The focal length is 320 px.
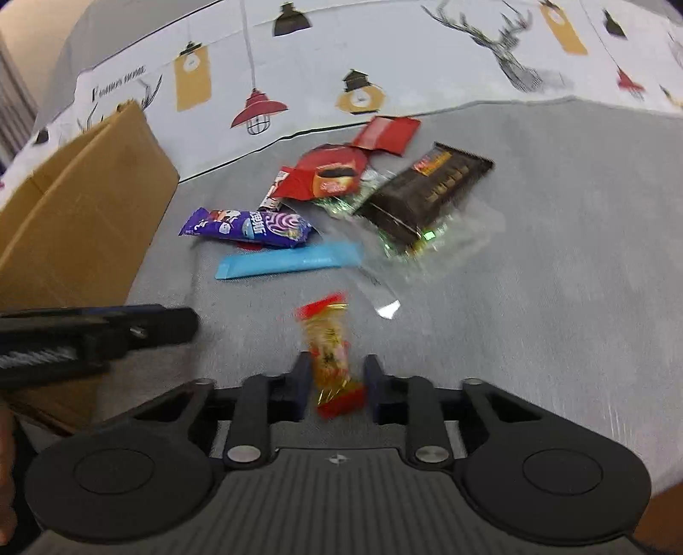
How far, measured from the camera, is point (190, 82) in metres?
0.37

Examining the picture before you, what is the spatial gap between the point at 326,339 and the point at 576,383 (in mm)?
133

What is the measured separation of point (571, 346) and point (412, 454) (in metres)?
0.14

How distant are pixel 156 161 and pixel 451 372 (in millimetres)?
374

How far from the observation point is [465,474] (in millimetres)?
50

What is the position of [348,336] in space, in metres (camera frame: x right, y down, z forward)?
(0.005, 0.026, 0.179)

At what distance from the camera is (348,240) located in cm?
22.2

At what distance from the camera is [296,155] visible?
1.033 ft

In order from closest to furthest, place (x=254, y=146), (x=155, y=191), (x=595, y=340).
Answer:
1. (x=595, y=340)
2. (x=155, y=191)
3. (x=254, y=146)

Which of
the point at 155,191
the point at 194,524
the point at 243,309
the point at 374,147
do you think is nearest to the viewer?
the point at 194,524

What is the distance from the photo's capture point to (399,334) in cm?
17.3

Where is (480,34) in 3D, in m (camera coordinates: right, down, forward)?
(0.203, -0.371, 0.318)

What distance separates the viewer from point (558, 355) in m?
0.14

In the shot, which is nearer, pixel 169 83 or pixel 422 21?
pixel 422 21

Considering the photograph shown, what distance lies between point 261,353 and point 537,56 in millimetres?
524

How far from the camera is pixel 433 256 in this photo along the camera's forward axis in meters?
0.20

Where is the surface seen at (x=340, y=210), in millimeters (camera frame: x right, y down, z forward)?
(0, -61, 237)

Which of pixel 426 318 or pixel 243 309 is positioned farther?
pixel 243 309

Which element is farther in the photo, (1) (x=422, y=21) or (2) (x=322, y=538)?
(1) (x=422, y=21)

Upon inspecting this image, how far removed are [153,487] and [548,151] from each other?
0.35 meters

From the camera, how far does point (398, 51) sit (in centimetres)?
33.4

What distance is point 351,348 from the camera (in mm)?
174
